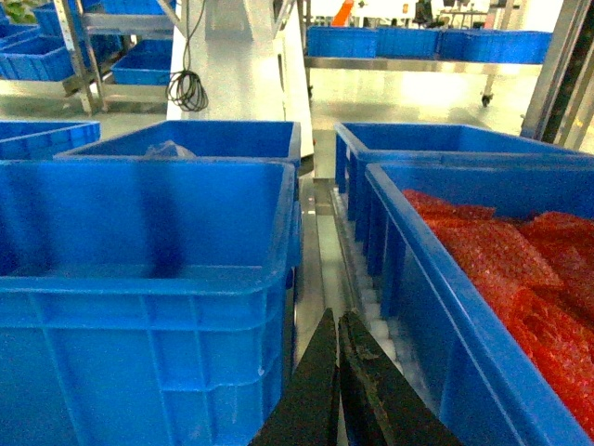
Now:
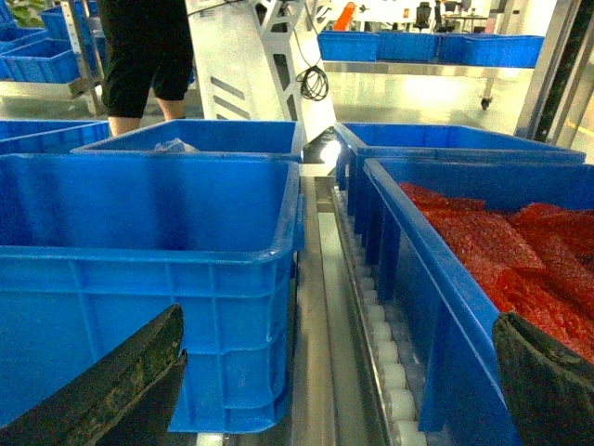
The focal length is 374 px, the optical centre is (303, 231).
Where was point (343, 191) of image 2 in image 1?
[343, 194]
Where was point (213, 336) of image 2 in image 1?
[198, 375]
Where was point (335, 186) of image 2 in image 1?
[334, 188]
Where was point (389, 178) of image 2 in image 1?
[393, 186]
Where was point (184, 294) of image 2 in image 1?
[162, 327]
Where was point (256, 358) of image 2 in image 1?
[248, 393]
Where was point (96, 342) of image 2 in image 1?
[67, 380]
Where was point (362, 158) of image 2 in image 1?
[364, 163]
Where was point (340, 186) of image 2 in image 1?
[339, 188]
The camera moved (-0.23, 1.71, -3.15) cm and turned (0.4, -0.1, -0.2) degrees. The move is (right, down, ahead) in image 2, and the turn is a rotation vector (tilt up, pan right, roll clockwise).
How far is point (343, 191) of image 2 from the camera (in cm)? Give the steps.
Same point in image 1: (343, 194)
Lens distortion: small
Corrected for the turn = (343, 194) rotated by (-0.4, 0.1, 0.2) degrees = (344, 197)
Parallax in y = 197 - 191 = 6 px, too small to triangulate
Depth ≈ 87.3 cm
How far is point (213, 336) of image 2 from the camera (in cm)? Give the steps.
Same point in image 1: (198, 375)
Lens distortion: small
Corrected for the turn = (198, 375) rotated by (-0.4, 0.1, 0.2) degrees = (198, 378)
Parallax in y = 378 - 336 = 42 px
Pixels from centre = 378 - 231 = 147 px
Depth = (focal length · move down - pixels from centre · move ahead) / parallax = (374 · 1.71 - 147 · (-3.15)) / 42 = (639.54 - (-463.05)) / 42 = 1102.59 / 42 = 26.3 cm
